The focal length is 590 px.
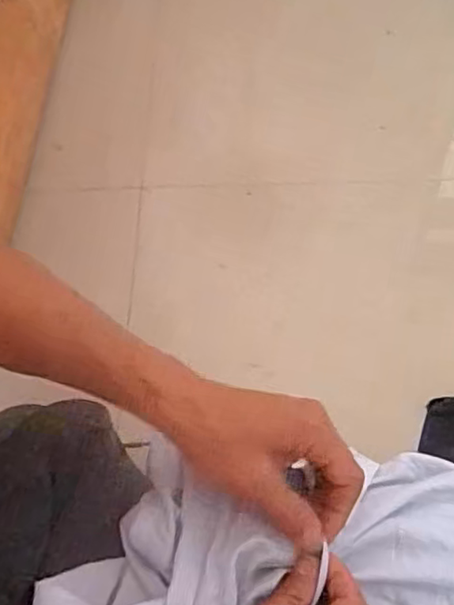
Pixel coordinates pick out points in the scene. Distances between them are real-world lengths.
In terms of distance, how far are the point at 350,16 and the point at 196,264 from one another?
0.70 m

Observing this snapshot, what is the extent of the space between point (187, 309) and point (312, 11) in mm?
748

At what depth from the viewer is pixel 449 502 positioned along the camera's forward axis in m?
0.44

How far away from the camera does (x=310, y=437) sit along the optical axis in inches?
14.47

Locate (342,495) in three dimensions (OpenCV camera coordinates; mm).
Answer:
(75, 122, 371)

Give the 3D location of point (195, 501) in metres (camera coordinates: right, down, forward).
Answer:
(-0.017, 0.128, 0.398)

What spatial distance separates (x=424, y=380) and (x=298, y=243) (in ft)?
0.85

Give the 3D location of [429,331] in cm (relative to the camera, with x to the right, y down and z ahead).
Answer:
(28.3, 4.0, 78.3)

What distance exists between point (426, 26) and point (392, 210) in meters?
0.52

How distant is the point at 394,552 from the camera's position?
402 mm

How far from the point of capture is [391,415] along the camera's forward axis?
773 millimetres

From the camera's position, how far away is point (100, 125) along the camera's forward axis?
0.92m

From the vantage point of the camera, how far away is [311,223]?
0.82m

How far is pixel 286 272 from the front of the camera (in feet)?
2.73

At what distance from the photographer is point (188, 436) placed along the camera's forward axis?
37.4 centimetres

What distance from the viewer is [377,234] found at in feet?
2.67
